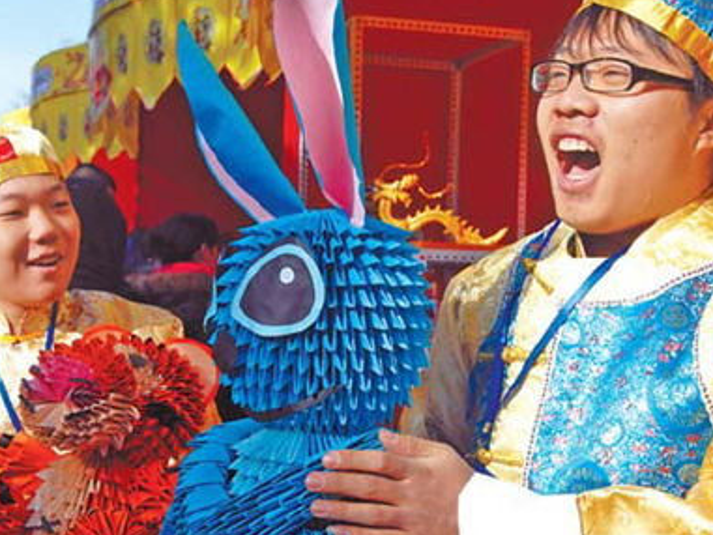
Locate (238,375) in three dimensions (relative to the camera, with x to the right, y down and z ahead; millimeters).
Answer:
(-148, 135, 1237)

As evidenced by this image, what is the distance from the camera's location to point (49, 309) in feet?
6.99

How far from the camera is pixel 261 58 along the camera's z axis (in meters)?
4.04

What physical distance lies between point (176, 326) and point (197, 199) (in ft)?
16.5

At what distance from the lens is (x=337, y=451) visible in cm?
113

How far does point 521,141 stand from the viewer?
4830 millimetres

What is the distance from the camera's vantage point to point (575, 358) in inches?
53.9

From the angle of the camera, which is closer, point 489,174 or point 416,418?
point 416,418

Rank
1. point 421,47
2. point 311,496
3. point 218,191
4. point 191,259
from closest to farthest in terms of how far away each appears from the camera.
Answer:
point 311,496
point 191,259
point 421,47
point 218,191

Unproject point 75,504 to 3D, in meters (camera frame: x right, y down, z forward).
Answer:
(-0.44, 0.37, 1.51)

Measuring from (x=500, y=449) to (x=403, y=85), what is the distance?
401 centimetres

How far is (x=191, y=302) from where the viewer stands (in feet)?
11.5

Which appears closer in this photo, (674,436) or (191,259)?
(674,436)

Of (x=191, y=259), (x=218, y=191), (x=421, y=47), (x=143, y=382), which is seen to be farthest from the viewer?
(x=218, y=191)

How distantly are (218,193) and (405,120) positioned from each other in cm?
237

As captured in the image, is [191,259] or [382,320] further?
[191,259]

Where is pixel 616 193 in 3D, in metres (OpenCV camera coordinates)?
(0.35, -0.10, 1.33)

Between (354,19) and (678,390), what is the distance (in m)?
3.43

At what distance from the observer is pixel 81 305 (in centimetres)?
222

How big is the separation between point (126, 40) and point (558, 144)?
16.6 ft

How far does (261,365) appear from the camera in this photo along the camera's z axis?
120 centimetres

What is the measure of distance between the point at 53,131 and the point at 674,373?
9940 mm

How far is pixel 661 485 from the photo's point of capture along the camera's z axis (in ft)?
4.08
